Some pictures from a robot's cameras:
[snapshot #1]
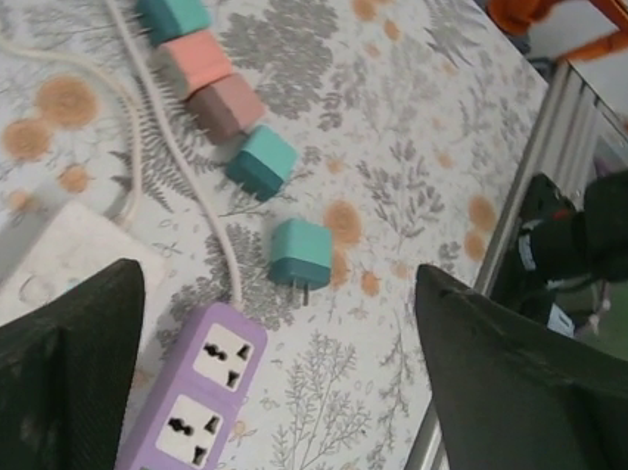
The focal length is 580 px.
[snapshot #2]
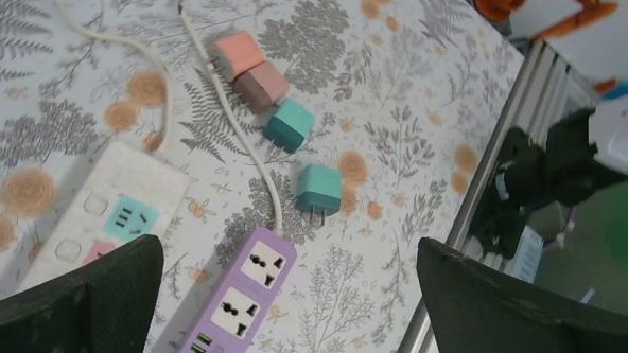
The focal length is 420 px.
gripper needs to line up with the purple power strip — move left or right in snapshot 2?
left

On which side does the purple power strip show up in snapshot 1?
left

